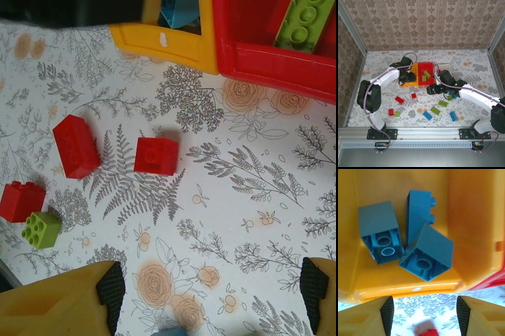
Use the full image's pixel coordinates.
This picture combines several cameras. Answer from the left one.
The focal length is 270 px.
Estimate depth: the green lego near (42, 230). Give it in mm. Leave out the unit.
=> 302
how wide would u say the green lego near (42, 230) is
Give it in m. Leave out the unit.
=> 0.036
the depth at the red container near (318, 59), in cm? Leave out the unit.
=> 16.6
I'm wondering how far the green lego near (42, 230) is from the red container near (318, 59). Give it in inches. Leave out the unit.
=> 12.5
